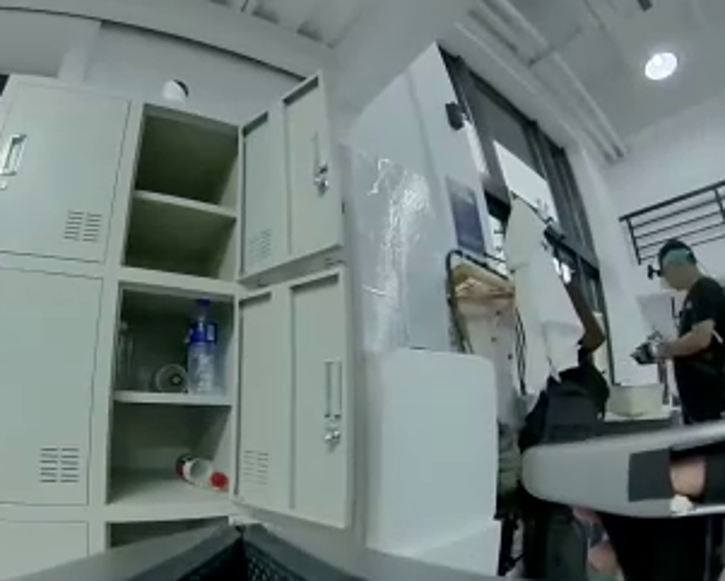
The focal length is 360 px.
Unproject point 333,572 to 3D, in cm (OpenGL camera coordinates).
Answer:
(-0.3, -6.7, -7.3)

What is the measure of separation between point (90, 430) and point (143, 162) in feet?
2.36

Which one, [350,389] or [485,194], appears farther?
[485,194]

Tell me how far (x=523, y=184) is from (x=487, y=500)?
4108 millimetres

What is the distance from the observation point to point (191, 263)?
95.9 centimetres

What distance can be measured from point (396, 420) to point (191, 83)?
1.55m

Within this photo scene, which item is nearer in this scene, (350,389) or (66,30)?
(350,389)

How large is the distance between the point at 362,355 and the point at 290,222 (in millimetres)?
380

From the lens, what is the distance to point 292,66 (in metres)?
1.73

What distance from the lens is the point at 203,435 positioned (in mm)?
819

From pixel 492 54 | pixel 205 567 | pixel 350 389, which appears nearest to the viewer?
pixel 205 567

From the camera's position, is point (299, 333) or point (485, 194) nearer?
point (299, 333)

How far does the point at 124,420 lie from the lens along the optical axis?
79.4 centimetres

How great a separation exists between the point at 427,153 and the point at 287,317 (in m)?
1.94

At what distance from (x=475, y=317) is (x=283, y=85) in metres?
1.44

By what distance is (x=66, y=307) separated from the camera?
49.6cm

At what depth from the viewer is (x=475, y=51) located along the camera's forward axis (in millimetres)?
4333

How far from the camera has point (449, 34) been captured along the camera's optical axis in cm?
409.4

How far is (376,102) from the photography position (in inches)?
83.94

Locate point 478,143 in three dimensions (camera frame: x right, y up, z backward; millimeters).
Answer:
(1200, 1470, -3783)

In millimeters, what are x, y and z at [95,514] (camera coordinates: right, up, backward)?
(-429, -379, -424)

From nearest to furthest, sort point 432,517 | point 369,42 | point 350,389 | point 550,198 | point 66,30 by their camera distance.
point 350,389 < point 432,517 < point 66,30 < point 369,42 < point 550,198

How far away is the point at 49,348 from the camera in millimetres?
457
